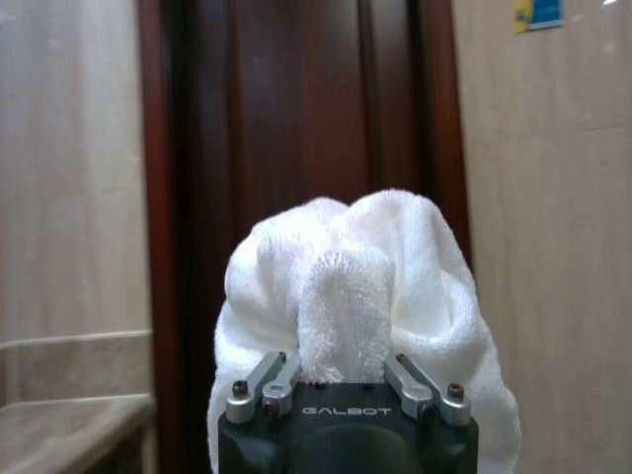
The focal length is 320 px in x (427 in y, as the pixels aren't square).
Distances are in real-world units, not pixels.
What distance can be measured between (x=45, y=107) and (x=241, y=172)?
21.19 inches

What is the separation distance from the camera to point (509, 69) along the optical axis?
82.5 cm

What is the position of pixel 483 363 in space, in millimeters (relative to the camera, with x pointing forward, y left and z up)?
(197, -102, -57)

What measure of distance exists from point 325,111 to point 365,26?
222 mm

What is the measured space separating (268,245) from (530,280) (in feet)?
2.675

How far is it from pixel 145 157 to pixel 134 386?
0.438 meters

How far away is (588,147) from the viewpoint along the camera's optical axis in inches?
31.68

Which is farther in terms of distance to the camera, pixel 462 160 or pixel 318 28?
pixel 318 28

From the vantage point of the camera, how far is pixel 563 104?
813mm

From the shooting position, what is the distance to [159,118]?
82.7 cm

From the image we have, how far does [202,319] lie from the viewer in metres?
0.921

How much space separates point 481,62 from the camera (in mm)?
830

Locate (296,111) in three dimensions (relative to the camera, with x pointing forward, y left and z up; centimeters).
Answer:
(93.8, 6.5, 28.5)

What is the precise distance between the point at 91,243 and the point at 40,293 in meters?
0.163

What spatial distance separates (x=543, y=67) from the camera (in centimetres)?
82.0

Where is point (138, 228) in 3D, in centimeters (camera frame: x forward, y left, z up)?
(84.6, 47.7, 2.5)

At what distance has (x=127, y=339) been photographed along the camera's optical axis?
81.6 cm

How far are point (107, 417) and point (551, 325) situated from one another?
1065mm

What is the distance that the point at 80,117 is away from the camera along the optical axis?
870mm

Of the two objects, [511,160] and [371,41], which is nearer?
[511,160]
